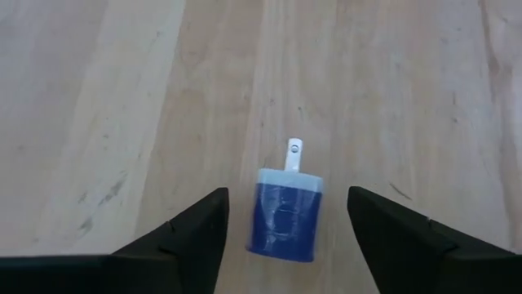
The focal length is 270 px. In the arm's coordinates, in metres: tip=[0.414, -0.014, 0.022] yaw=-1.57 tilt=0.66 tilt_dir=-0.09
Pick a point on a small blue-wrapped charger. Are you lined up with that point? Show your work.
Small blue-wrapped charger: at (289, 189)
Where the gripper would land if lowered straight down: (287, 196)
Offset right in the image ≈ 0.000 m
Offset up in the image ≈ 0.002 m
Image right, in the arm's axes = (cos(yaw), sin(yaw)) = (cos(-1.57), sin(-1.57)) = (0.001, -1.000)
Image up, in the arm's axes = (-sin(yaw), cos(yaw)) = (1.000, 0.001)
Move = offset right × image right + offset up × image up = 0.000 × (0.001, -1.000) + 0.002 × (1.000, 0.001) = (0.002, 0.000) m
New position = tip + move = (0.414, -0.014) + (0.002, 0.000) = (0.416, -0.014) m
Distance to move = √(0.002² + 0.000²) = 0.002 m
Lined up (within 0.02 m)? 0.002 < 0.02, so yes
